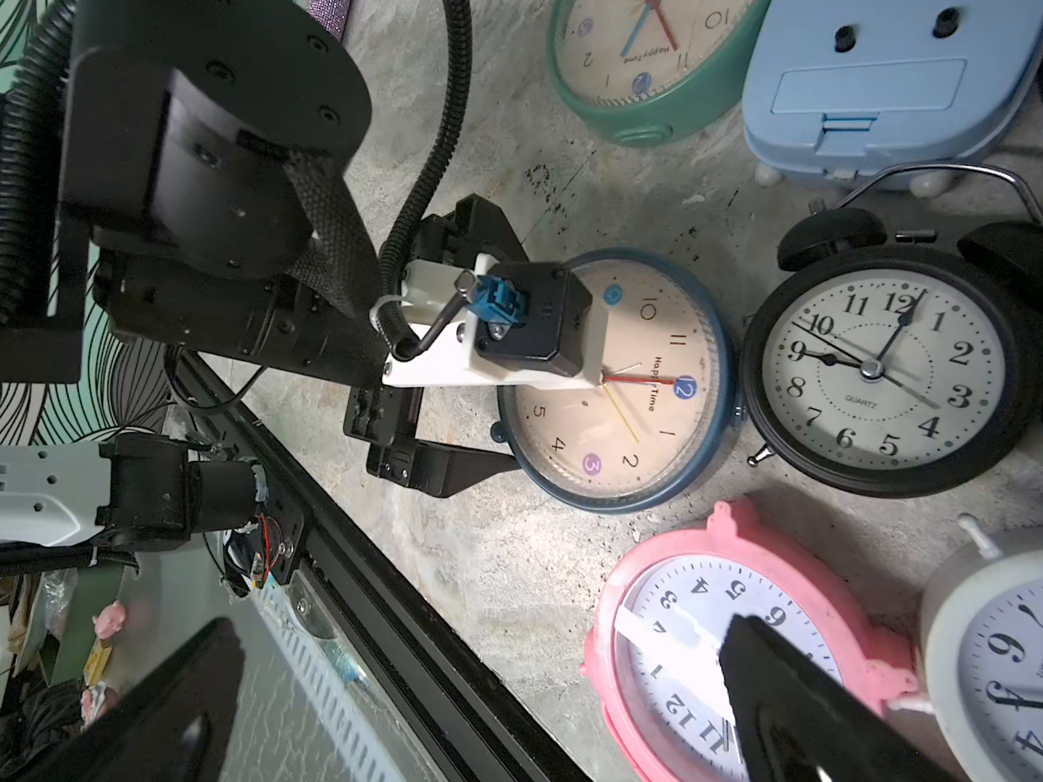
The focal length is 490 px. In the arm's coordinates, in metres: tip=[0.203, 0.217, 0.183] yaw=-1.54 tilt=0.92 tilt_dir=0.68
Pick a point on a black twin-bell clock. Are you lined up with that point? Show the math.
Black twin-bell clock: at (886, 374)
Spot straight below the gripper: (691, 562)
Error right in the picture ≈ 0.073 m
Error up in the picture ≈ 0.065 m
Picture right, in the arm's axes = (cos(yaw), sin(yaw)) = (cos(-1.54), sin(-1.54)) = (0.031, -1.000)
Picture up, in the arm's axes = (-sin(yaw), cos(yaw)) = (1.000, 0.031)
Move = error right × picture right + error up × picture up = 0.073 × (0.031, -1.000) + 0.065 × (1.000, 0.031) = (0.067, -0.071) m
Target = tip + move = (0.203, 0.217) + (0.067, -0.071) = (0.270, 0.146) m
Length of the move = √(0.067² + (-0.071)²) = 0.098 m
Lined up (within 0.02 m)? 0.098 ≥ 0.02, so no
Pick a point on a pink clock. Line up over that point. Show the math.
Pink clock: at (690, 619)
Spot straight below the gripper: (691, 562)
Error right in the picture ≈ -0.003 m
Error up in the picture ≈ -0.021 m
Picture right, in the arm's axes = (cos(yaw), sin(yaw)) = (cos(-1.54), sin(-1.54)) = (0.031, -1.000)
Picture up, in the arm's axes = (-sin(yaw), cos(yaw)) = (1.000, 0.031)
Move = error right × picture right + error up × picture up = -0.003 × (0.031, -1.000) + (-0.021) × (1.000, 0.031) = (-0.021, 0.002) m
Target = tip + move = (0.203, 0.217) + (-0.021, 0.002) = (0.182, 0.219) m
Length of the move = √((-0.021)² + 0.002²) = 0.021 m
Already lined up (within 0.02 m)? 0.021 ≥ 0.02, so no
